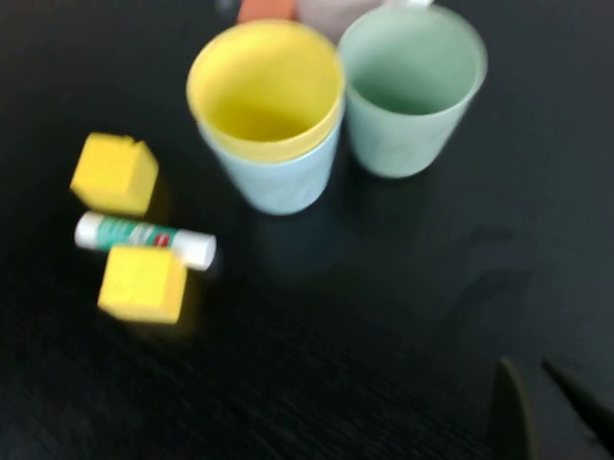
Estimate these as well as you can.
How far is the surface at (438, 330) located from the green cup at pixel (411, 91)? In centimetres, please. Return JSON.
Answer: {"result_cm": 16.0}
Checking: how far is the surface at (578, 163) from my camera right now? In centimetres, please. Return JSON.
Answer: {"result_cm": 37.8}
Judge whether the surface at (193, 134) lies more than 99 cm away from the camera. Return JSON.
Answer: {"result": false}
